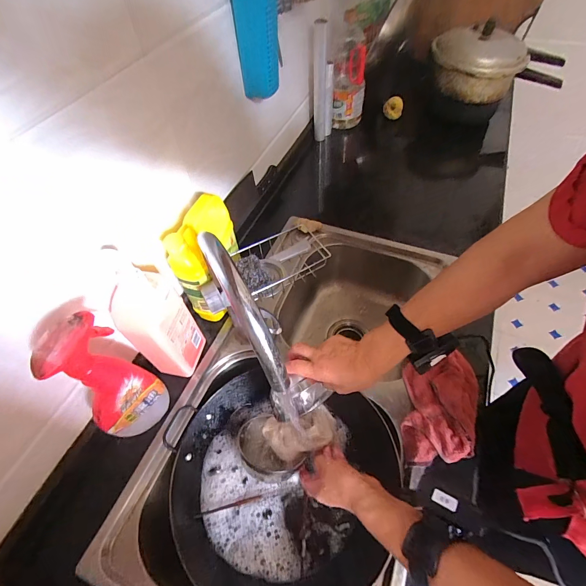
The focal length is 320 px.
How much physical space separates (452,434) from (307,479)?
23.2 centimetres

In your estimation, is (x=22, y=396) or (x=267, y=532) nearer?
(x=22, y=396)

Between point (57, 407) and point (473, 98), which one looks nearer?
point (57, 407)

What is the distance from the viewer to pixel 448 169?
1107 mm

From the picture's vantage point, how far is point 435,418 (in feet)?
1.669

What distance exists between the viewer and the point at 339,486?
40.8cm

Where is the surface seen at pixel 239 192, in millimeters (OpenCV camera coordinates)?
(-120, -224, 722)

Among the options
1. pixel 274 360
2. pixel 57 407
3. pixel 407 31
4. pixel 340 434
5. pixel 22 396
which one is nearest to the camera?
pixel 274 360

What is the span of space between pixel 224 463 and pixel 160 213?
1.461 ft

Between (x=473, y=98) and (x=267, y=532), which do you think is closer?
(x=267, y=532)

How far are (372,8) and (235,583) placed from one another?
1.299m

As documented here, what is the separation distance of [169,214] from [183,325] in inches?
8.20

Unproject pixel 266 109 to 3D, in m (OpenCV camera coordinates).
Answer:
(-0.065, -0.451, 0.793)

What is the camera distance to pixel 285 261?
616mm

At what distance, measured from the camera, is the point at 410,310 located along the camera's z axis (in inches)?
16.26

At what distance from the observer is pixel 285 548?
0.483m

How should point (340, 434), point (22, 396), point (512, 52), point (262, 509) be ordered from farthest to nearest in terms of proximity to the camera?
point (512, 52), point (340, 434), point (262, 509), point (22, 396)

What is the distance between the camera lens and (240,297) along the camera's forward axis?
0.332 metres

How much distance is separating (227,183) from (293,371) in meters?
0.428

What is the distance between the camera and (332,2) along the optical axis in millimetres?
759

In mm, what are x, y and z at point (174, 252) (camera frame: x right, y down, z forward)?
(-185, -64, 505)

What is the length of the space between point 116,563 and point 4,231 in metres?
0.450

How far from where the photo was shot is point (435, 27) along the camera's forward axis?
3.025 feet
